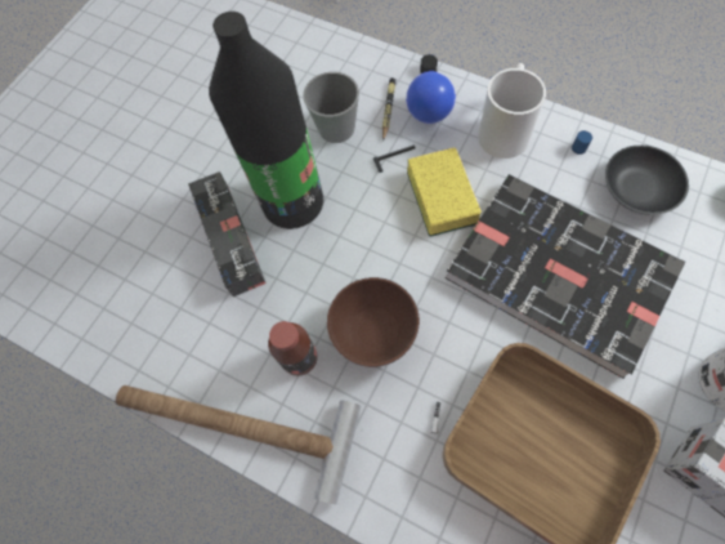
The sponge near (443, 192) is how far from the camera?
Roughly 72.6 centimeters from the viewpoint.
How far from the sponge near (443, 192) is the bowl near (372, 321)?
About 19.4 centimeters.
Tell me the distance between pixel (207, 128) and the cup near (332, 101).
The distance is about 19.4 centimeters.
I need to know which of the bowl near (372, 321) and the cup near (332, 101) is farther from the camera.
The cup is more distant.
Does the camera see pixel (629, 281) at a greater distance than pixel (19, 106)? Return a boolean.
False
